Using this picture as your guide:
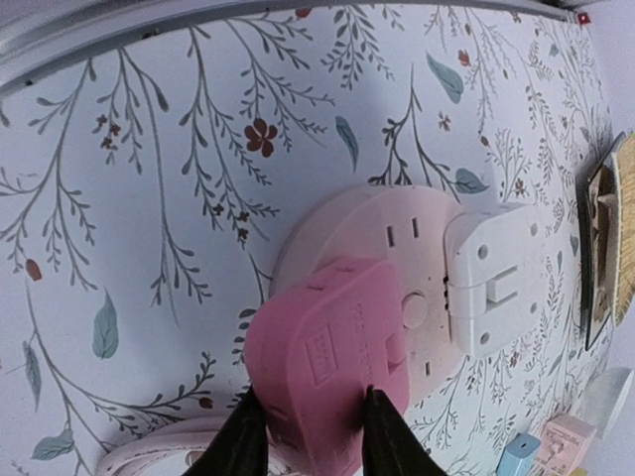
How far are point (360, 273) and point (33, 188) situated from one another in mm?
115

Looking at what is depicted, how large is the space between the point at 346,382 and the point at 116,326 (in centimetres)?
8.5

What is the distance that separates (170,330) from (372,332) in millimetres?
75

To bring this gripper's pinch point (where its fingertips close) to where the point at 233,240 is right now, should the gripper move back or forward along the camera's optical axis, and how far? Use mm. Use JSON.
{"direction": "forward", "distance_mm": 32}

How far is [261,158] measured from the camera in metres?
0.127

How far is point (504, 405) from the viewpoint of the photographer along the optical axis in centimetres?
23.7

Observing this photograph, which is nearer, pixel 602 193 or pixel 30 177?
pixel 30 177

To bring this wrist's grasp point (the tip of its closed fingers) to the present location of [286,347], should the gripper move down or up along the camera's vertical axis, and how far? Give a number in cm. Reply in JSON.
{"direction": "up", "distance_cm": 2.5}

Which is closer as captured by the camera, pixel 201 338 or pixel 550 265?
pixel 201 338

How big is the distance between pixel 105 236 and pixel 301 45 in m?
0.108

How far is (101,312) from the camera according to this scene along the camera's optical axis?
4.13 inches

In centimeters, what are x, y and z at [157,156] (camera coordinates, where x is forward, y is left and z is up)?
(10.9, 5.6, 2.7)

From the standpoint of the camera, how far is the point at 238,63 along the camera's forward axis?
11.8 centimetres

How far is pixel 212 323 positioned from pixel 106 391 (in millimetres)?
54

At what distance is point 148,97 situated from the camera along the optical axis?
10.5cm

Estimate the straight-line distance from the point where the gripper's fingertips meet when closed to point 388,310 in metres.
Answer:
0.037

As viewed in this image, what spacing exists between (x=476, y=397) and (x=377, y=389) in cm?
17.1

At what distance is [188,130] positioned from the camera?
0.113 metres

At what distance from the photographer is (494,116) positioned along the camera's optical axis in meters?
0.188

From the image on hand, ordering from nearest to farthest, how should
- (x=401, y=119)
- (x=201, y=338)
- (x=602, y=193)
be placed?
(x=201, y=338) < (x=401, y=119) < (x=602, y=193)

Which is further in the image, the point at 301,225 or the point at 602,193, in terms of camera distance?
the point at 602,193

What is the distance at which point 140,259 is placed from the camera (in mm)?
110

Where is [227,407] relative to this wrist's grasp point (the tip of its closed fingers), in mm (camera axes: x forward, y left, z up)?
(36, 38, -23)

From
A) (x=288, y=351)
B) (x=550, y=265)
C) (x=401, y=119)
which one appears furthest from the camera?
(x=550, y=265)

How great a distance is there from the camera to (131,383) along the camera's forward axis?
0.111 m

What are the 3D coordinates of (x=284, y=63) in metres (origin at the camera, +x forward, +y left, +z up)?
(0.126, 0.012, 0.069)

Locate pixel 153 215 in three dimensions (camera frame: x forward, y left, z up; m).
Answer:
(0.111, 0.057, 0.006)
